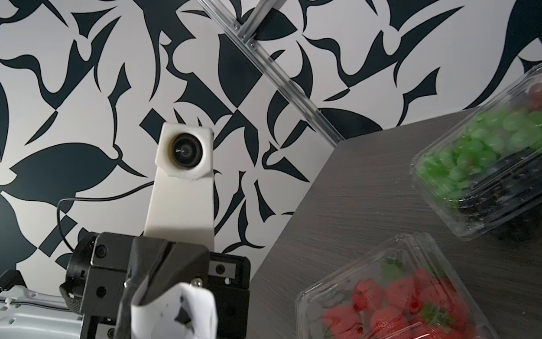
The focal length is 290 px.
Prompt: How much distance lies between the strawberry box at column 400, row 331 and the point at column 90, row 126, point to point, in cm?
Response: 70.3 centimeters.

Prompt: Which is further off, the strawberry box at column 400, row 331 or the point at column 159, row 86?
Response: The point at column 159, row 86.

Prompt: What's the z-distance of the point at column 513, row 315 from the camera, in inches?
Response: 13.5 inches.

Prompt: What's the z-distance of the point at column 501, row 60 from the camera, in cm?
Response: 55.9 centimeters.

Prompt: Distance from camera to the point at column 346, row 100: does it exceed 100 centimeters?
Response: Nope.

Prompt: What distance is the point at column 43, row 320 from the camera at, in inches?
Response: 10.0 inches.

